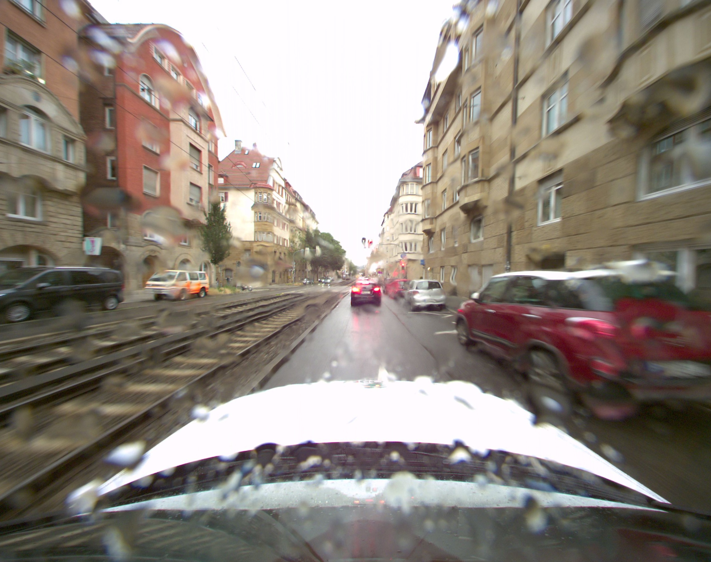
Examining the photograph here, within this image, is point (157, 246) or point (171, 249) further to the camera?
point (171, 249)

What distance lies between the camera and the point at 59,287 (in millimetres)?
10114

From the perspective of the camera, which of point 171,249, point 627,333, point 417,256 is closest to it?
point 627,333

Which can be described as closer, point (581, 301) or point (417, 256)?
point (581, 301)

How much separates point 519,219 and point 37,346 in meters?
15.5

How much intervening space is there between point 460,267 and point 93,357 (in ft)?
59.4

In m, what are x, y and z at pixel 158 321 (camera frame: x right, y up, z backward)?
(-6.77, -1.38, -8.90)

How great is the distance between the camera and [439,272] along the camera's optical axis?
2346cm

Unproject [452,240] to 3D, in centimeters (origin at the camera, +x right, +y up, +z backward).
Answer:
(709, 293, -2041)

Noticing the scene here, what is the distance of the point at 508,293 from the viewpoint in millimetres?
4210

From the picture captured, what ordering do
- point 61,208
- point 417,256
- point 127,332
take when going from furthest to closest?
point 417,256
point 61,208
point 127,332

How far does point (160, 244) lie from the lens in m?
21.3

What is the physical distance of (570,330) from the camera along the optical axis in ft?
9.64

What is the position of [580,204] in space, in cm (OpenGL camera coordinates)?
(690, 233, -835)

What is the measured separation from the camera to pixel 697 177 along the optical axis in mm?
6002

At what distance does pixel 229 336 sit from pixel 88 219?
1952cm

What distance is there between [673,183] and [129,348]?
1296cm

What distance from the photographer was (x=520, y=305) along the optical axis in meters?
3.82

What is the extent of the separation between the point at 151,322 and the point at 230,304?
6264mm

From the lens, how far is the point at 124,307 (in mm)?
12759

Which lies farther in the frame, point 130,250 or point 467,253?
point 130,250

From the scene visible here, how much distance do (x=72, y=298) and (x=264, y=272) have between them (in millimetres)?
36438

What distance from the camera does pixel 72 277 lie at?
10.5m
